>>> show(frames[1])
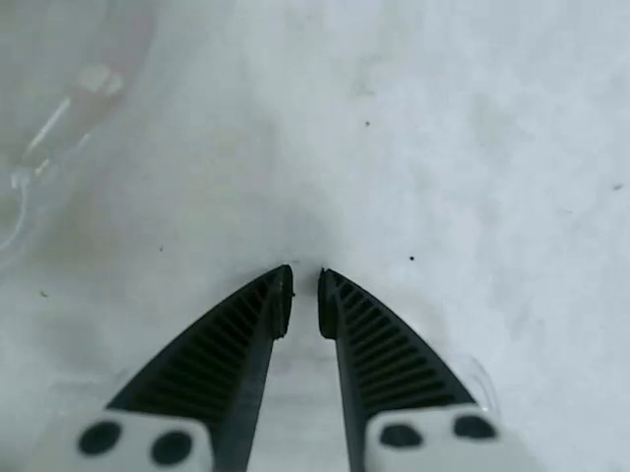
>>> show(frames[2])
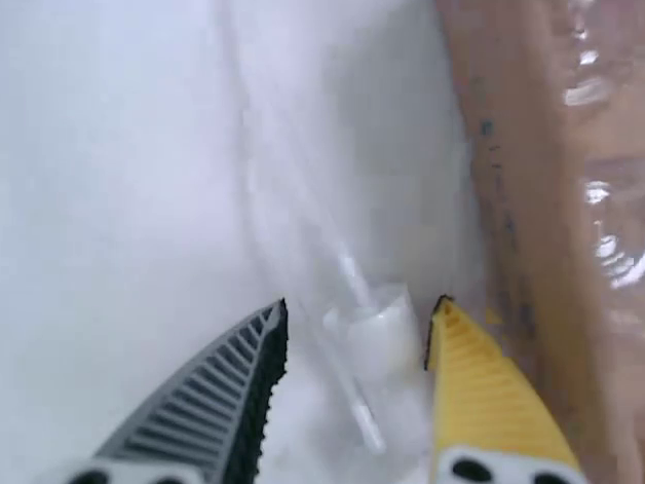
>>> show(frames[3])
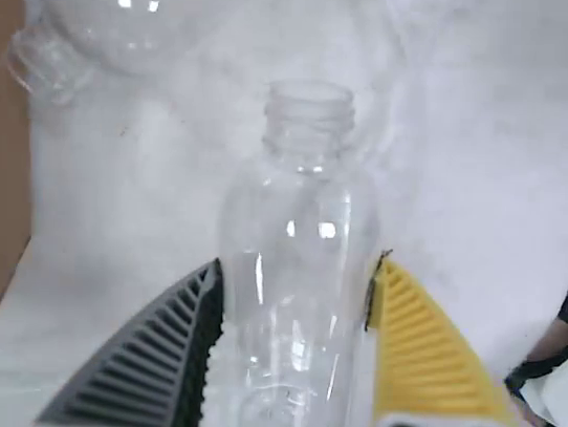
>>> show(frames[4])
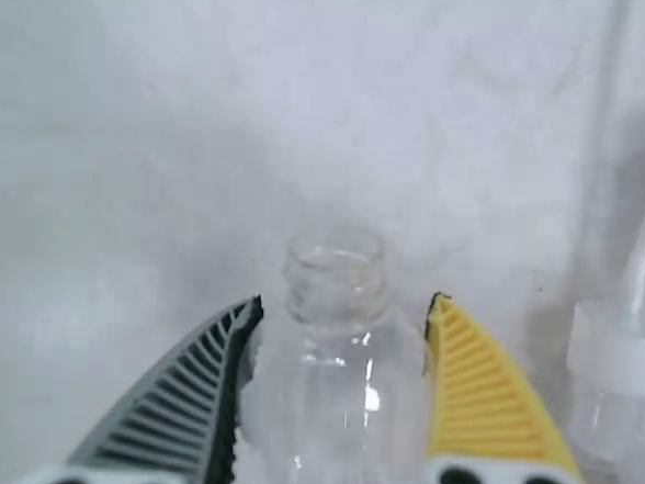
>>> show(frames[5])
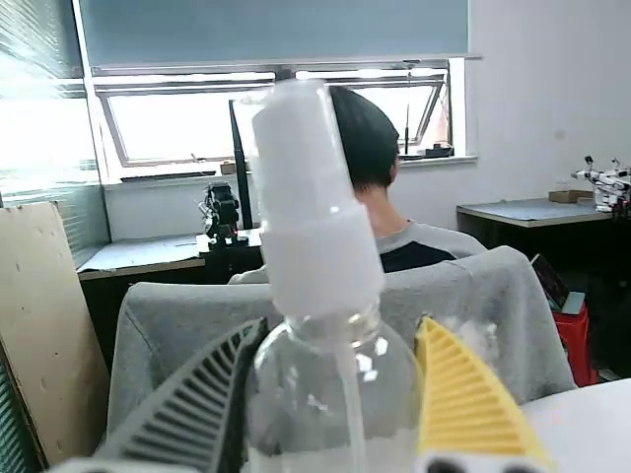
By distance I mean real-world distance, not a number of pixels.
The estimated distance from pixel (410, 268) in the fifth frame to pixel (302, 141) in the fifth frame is 415 millimetres.
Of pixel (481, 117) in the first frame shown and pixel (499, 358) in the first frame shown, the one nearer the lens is pixel (481, 117) in the first frame shown.
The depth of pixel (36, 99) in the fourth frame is 131 millimetres.
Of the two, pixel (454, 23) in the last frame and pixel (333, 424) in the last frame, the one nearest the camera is pixel (333, 424) in the last frame.
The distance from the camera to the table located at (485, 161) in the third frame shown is 178 millimetres.
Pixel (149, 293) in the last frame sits 499 millimetres from the camera.
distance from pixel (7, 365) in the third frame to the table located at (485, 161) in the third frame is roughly 206 millimetres
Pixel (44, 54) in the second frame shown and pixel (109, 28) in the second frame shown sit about 21 millimetres from each other.
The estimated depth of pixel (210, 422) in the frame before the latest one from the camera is 90 millimetres.
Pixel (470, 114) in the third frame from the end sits 168 millimetres from the camera.
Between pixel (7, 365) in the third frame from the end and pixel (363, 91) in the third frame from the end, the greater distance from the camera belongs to pixel (7, 365) in the third frame from the end.
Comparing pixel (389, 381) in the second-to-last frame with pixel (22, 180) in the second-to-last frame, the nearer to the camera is pixel (389, 381) in the second-to-last frame.
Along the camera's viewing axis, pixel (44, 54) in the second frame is 137 millimetres out.
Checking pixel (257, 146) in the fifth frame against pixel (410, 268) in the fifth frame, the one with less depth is pixel (257, 146) in the fifth frame.
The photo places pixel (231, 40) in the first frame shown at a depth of 126 millimetres.
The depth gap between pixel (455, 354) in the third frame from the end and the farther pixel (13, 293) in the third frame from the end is 82 millimetres.
